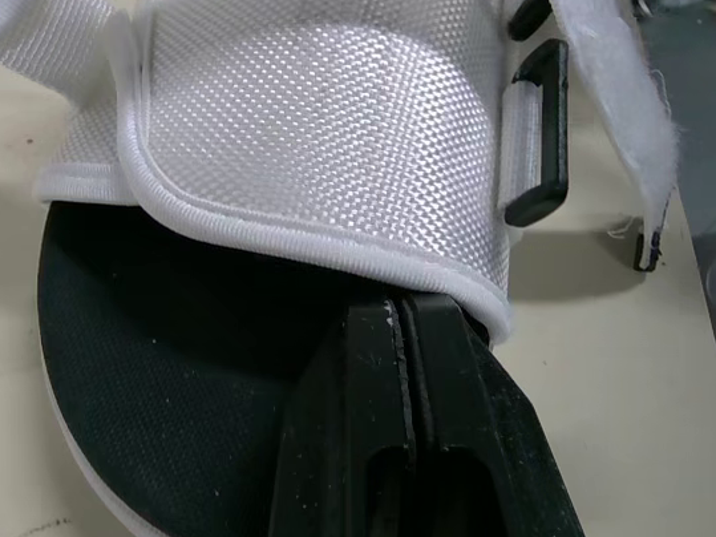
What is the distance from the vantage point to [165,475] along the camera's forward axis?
0.086 meters

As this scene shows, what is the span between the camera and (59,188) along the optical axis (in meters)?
0.105

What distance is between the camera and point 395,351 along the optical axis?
0.069 meters

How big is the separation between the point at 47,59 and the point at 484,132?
91mm

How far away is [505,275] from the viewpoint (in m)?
0.097

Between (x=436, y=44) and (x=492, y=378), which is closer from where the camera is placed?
(x=492, y=378)

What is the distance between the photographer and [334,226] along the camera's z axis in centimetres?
8.0

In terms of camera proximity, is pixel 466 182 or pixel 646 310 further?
pixel 646 310

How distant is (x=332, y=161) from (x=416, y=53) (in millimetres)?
28

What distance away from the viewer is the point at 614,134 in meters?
0.111

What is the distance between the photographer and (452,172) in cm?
9.2

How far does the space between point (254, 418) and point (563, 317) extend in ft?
0.249

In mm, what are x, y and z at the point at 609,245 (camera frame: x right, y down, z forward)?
(65, -6, 137)

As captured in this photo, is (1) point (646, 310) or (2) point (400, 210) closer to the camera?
(2) point (400, 210)

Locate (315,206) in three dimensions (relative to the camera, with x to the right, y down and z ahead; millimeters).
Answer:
(-7, -10, 81)

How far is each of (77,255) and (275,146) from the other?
5.3 cm

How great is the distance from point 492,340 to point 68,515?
0.085m

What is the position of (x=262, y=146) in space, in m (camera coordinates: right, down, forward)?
(-0.016, -0.020, 0.086)

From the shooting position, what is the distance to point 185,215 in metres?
0.084

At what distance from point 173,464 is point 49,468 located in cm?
3.3

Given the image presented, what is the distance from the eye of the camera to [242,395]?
0.093 metres
